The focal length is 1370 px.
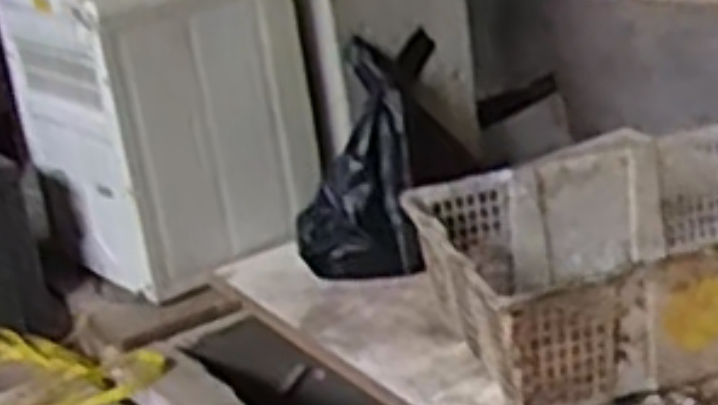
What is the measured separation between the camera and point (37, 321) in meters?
2.225

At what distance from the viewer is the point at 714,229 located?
68.81 inches

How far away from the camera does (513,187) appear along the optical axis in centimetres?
169.2

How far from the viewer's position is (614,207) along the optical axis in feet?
5.650

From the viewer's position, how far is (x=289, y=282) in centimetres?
182.0

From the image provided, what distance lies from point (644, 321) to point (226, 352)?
66.6 cm

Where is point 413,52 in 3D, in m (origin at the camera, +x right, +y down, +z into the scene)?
(0.073, -0.197, 1.826)

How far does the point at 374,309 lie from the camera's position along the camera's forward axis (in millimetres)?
1740

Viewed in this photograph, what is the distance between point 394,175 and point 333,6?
0.297m

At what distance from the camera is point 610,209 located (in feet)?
5.650

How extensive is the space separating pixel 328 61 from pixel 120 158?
33.7cm

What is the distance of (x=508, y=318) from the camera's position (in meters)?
1.371

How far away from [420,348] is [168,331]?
38.8 centimetres

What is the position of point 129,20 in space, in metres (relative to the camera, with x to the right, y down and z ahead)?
(-0.290, -0.231, 1.812)

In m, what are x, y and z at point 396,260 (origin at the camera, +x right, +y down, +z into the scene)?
(0.050, 0.077, 1.811)

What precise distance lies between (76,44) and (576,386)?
79.5cm

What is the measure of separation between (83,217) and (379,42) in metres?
0.502

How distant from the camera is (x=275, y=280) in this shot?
72.69 inches
